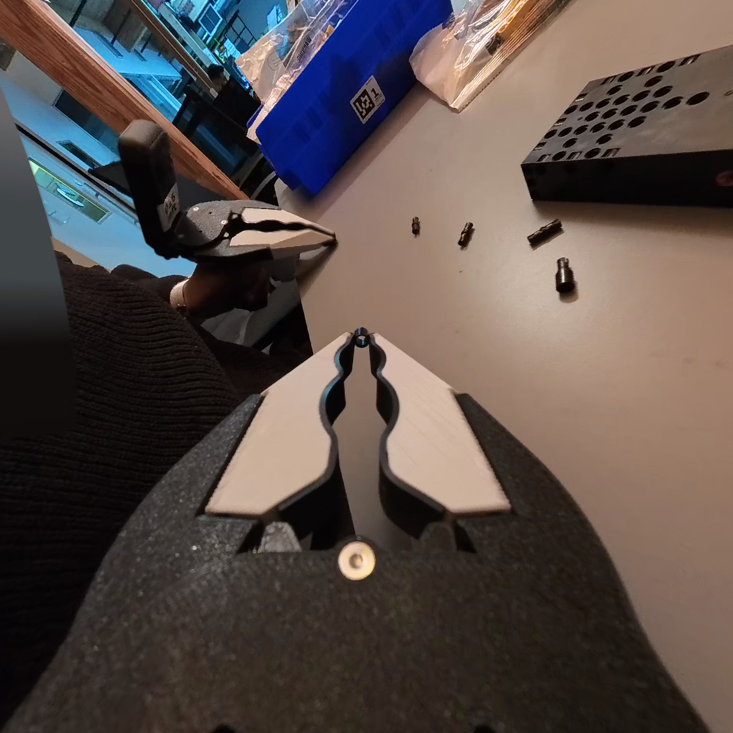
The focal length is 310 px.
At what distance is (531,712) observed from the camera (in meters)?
0.038

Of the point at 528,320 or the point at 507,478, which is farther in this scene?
the point at 528,320

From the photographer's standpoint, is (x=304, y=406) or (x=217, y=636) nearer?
(x=217, y=636)

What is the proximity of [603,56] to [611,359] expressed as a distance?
0.229 m

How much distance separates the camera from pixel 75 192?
371.3 cm

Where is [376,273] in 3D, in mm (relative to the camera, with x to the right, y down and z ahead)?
(8, -76, 252)

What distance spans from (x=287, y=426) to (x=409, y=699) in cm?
5.9

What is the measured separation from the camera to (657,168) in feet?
0.409

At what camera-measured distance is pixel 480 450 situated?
77 millimetres

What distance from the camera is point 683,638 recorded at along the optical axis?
8.0 cm

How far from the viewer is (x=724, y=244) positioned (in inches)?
4.51

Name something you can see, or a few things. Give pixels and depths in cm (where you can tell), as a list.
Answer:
- beige table (479,393)
- blue bin (337,119): 39.5 cm
- small black pin (361,340): 14.4 cm

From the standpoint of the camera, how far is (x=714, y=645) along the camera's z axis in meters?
0.077

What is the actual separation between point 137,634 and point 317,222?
414 mm

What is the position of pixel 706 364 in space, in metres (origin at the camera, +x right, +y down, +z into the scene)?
(0.113, -0.001, 0.102)

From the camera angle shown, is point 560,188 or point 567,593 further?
point 560,188

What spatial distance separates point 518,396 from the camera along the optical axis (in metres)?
0.135

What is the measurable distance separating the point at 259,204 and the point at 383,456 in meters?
0.347
